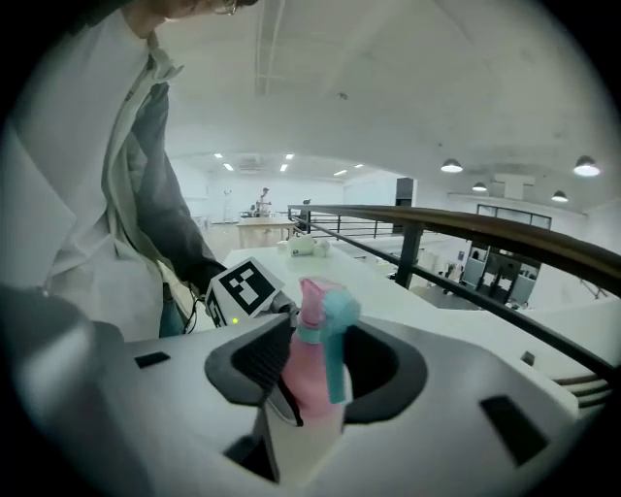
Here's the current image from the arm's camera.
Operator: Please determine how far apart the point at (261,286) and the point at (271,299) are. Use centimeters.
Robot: 2.0
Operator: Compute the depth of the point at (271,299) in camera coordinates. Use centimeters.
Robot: 17.2
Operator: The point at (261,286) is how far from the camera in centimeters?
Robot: 17.5
